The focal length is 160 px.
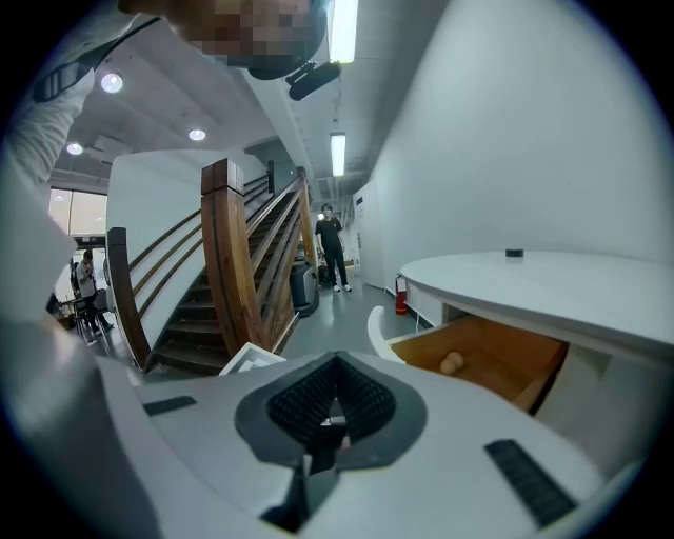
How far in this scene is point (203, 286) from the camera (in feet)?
5.001

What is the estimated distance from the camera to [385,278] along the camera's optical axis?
2.466 m

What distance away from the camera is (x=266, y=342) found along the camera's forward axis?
79.0 cm

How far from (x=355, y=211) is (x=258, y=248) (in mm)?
2740

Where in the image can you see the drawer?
[491, 362]

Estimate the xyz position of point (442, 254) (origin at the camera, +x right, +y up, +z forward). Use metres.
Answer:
(0.738, 0.135, 1.018)

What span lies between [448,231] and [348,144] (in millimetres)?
2274

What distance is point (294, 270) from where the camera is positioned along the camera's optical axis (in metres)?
1.889

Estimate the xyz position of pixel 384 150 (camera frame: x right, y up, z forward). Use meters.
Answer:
(0.583, 1.581, 1.704)

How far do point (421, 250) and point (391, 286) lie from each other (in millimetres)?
1029

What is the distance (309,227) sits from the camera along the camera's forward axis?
99.29 inches

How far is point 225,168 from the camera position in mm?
543

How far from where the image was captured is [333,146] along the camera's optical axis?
178.9 cm

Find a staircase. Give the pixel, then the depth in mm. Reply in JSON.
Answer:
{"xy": [237, 275], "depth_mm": 625}

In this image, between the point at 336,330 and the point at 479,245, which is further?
the point at 336,330

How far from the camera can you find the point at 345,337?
4.665ft

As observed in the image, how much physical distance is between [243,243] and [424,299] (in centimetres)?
143.5

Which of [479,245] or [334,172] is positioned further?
[334,172]

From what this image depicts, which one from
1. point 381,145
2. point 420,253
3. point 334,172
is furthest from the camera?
point 334,172

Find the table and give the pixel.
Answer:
(547, 283)
